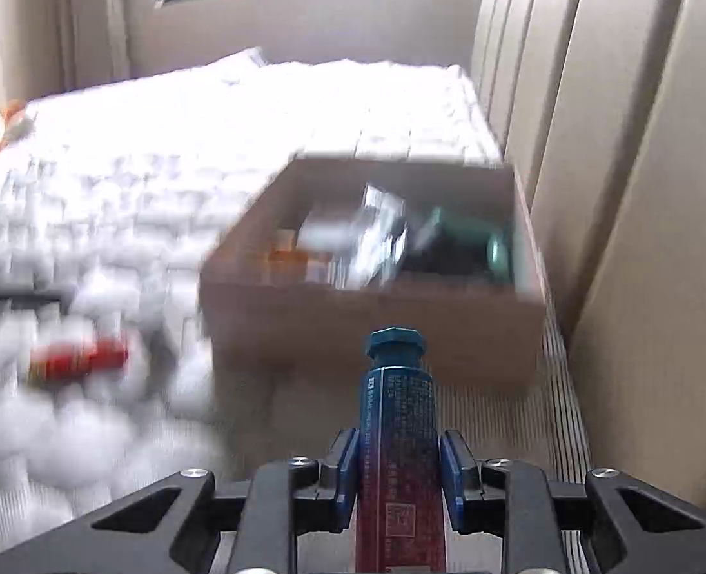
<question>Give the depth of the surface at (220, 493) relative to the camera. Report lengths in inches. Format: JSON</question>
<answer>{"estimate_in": 3.3}</answer>
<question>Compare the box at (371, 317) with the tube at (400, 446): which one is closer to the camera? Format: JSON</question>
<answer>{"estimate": "tube"}</answer>
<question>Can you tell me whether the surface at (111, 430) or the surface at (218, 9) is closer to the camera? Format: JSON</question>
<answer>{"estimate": "surface at (111, 430)"}</answer>
